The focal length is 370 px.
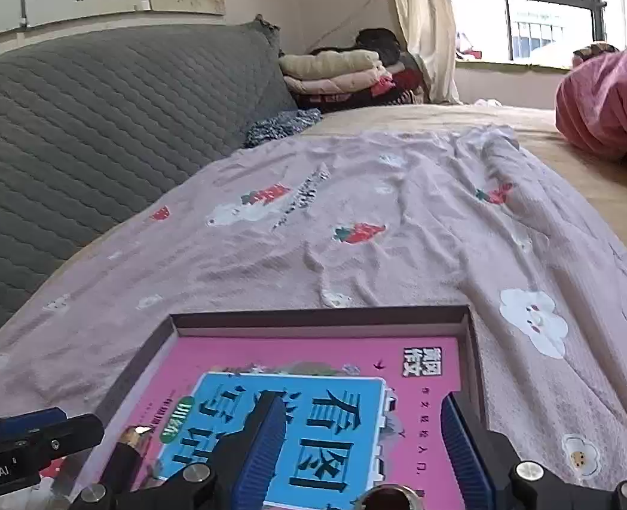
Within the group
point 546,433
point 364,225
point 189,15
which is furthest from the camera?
point 189,15

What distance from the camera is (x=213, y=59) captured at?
1.274 meters

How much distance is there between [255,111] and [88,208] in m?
0.922

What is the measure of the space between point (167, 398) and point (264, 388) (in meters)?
0.098

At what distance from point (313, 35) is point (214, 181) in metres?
2.205

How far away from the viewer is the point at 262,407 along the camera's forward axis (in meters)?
0.104

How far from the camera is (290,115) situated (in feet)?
5.106

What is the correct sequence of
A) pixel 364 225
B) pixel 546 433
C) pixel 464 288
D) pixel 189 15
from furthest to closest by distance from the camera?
pixel 189 15 > pixel 364 225 > pixel 464 288 > pixel 546 433

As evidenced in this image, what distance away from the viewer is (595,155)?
2.261ft

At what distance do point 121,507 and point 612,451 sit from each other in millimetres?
271

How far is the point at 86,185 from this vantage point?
2.510 ft

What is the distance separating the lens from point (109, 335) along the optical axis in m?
0.404

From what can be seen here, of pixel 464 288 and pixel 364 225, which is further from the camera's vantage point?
pixel 364 225

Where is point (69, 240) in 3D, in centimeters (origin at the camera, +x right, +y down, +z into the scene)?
(-56.6, -5.4, 71.0)

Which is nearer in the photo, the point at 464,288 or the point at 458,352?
the point at 458,352

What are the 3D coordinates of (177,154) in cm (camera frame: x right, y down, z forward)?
(-43.2, -32.1, 107.3)

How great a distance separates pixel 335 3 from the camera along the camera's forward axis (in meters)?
2.324

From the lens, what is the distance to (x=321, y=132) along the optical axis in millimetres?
1308

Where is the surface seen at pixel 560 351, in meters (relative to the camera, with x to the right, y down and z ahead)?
(0.208, 0.077, 0.250)

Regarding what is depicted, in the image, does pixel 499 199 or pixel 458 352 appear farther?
pixel 499 199

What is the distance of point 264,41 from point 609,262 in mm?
1820

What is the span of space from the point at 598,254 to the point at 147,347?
52.7 cm

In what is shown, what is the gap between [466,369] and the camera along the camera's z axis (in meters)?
0.246
